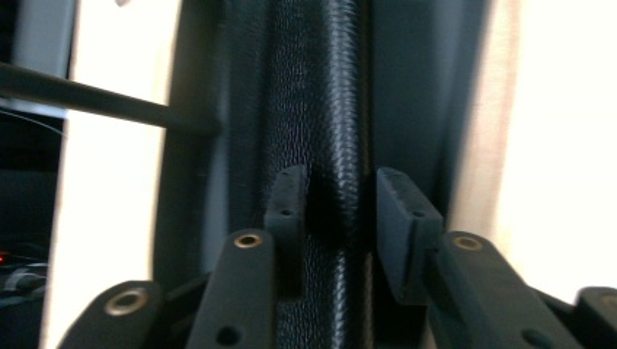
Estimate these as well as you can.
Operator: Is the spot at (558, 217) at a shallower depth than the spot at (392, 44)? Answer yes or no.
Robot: Yes
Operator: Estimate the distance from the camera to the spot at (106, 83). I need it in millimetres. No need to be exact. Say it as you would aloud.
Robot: Two hundred seventy-eight millimetres
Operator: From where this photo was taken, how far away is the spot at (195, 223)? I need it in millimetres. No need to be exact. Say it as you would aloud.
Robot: Two hundred one millimetres
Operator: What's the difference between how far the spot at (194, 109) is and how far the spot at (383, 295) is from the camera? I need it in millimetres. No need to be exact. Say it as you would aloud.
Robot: Eighty-five millimetres
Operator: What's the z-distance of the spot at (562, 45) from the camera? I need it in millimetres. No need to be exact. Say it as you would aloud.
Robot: One hundred twelve millimetres
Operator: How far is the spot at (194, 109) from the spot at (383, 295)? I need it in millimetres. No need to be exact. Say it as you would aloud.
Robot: One hundred forty-nine millimetres
